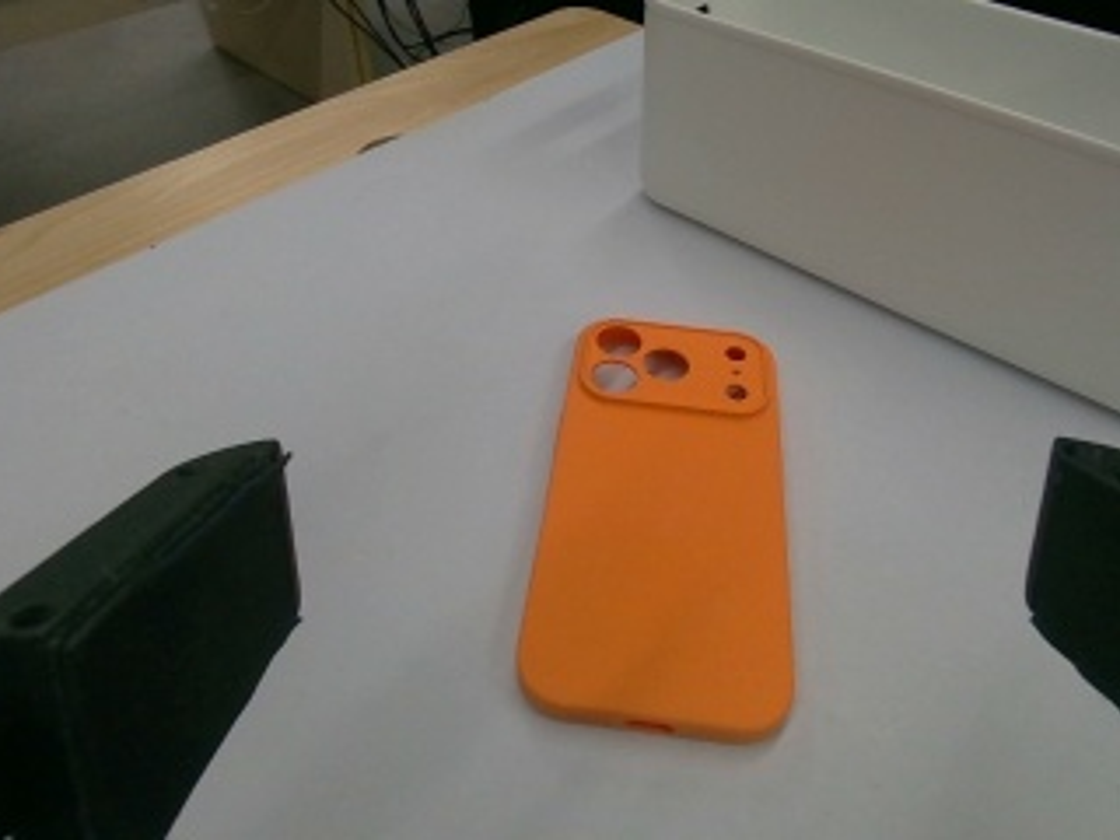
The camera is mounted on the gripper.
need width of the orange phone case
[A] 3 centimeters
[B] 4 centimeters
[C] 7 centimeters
[C] 7 centimeters
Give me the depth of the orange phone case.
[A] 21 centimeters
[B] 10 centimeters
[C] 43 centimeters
[A] 21 centimeters
